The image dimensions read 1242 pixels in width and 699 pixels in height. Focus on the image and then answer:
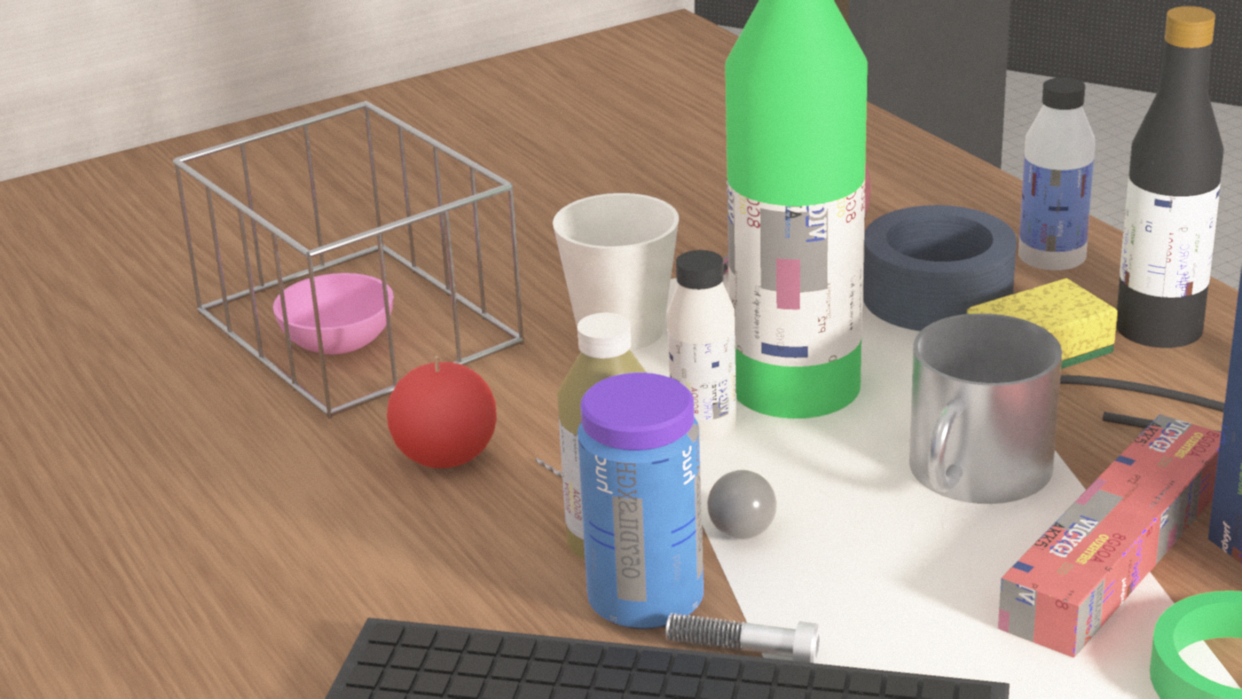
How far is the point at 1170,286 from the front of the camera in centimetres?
137.8

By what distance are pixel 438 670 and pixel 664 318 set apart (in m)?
0.42

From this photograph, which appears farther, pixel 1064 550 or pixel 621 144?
pixel 621 144

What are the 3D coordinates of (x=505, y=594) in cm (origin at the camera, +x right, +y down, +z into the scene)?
(-6.7, 14.3, 118.5)

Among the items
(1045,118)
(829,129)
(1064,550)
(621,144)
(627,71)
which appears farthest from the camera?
(627,71)

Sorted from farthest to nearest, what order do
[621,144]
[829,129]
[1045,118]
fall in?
[621,144]
[1045,118]
[829,129]

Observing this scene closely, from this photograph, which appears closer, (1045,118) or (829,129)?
(829,129)

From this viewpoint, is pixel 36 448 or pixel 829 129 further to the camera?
pixel 36 448

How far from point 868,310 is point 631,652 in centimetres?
44.5

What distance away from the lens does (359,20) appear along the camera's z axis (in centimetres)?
184.6

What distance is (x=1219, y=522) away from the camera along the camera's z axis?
1189 mm

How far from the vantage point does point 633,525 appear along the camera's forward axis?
1108mm

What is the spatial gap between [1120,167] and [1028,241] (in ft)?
6.60

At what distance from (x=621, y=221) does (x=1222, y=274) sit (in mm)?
1868

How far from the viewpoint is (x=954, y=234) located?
1494 mm

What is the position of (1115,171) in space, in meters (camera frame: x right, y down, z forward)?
(0.832, -0.299, 3.419)

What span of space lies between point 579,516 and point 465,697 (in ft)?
0.52

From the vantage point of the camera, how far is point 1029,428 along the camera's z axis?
1224 millimetres

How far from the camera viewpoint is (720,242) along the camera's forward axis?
5.156 ft

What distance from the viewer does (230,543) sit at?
124.2 centimetres

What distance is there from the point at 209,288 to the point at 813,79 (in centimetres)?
54.2

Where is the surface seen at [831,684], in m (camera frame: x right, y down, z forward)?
(0.111, 0.177, 1.074)

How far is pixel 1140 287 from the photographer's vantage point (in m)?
1.39
